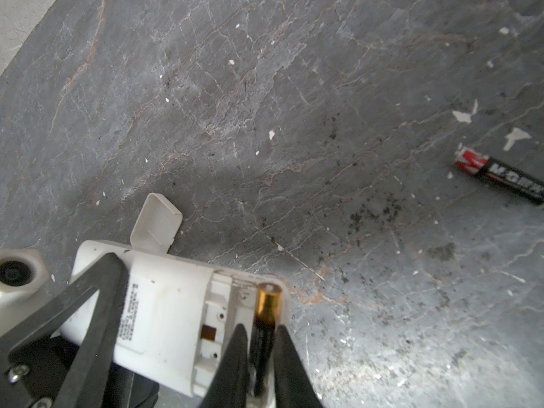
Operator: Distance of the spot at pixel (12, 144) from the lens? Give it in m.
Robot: 0.334
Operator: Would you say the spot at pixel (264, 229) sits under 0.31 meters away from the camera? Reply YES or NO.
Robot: YES
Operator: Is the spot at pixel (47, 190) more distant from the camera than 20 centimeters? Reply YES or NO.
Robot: YES
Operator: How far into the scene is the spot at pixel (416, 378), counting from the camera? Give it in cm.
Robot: 13.4
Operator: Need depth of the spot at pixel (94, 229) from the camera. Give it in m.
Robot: 0.250
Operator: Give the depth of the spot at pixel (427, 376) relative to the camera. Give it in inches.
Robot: 5.2
